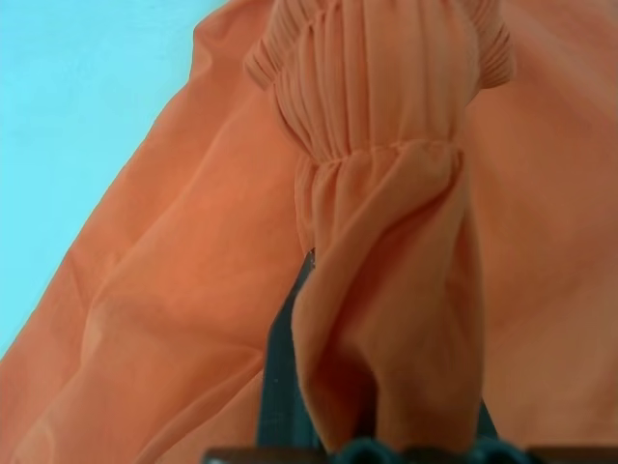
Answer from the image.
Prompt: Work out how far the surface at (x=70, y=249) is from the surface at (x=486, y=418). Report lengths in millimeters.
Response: About 142 millimeters

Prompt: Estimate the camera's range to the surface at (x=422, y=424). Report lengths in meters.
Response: About 0.069 meters

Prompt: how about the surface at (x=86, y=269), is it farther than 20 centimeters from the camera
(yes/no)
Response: No

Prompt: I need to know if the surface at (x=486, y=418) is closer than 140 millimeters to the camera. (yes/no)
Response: Yes

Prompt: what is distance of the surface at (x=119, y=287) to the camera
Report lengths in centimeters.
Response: About 11.4 centimeters

